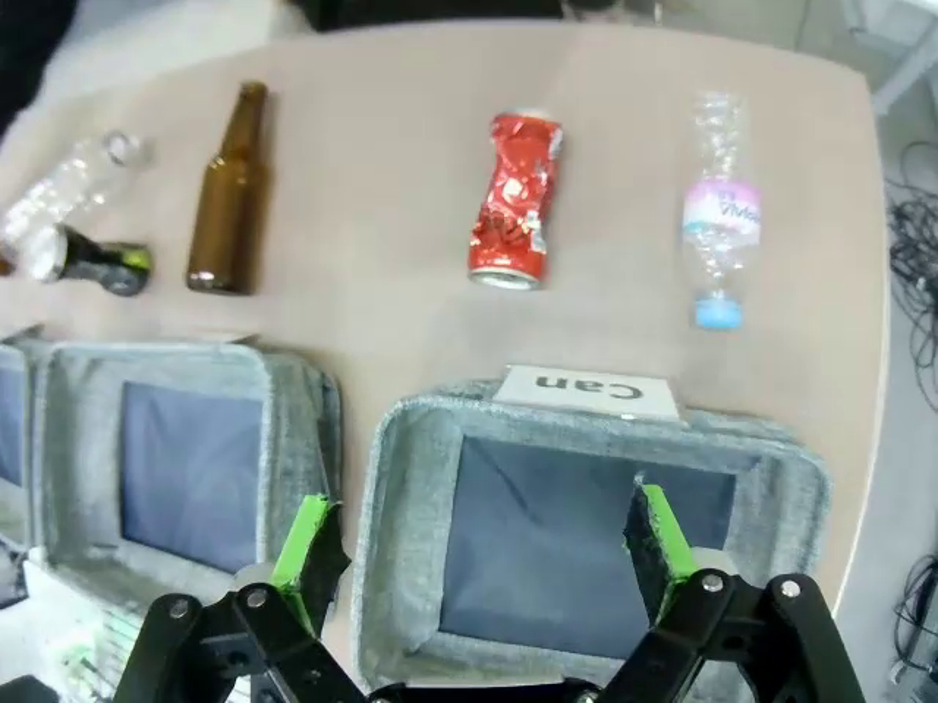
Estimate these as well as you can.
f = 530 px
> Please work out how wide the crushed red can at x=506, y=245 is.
My estimate is 4.4 centimetres.
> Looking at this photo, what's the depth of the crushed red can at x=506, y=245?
The depth is 34.6 centimetres.
